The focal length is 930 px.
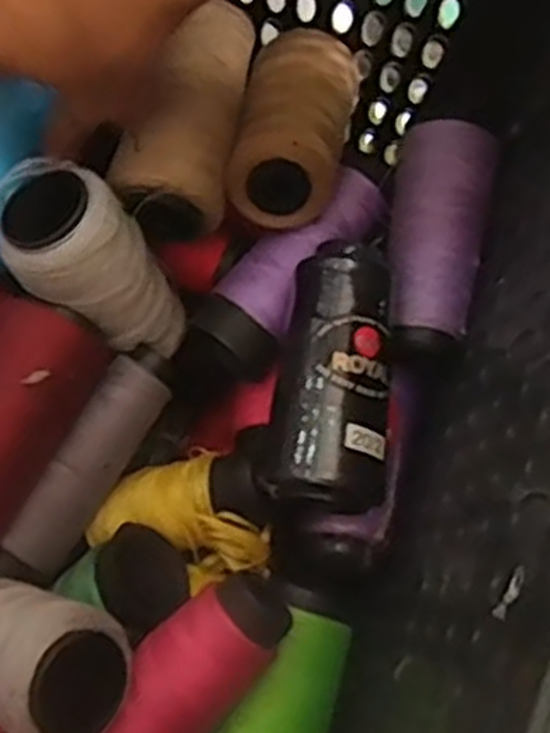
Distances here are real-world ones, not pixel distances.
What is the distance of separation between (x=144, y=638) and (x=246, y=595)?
0.157 feet

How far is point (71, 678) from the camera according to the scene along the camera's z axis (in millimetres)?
338

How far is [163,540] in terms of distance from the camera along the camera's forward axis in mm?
415

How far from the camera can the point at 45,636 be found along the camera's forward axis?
33.4cm

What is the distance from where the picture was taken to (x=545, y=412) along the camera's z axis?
0.288 meters

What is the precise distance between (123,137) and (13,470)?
155mm

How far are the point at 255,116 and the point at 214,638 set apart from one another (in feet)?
0.757

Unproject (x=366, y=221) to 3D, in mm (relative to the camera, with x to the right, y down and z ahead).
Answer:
(42, -68, 442)

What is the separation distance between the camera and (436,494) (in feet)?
1.242

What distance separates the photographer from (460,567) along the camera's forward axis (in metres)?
0.314

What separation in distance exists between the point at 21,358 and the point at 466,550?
0.623 ft

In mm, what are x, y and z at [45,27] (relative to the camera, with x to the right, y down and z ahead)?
(-84, -125, 331)

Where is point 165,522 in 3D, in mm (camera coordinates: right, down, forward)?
(-49, 69, 412)

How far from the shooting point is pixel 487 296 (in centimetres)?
40.8

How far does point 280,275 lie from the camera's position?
1.404 ft

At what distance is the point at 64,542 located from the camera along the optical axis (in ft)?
1.335
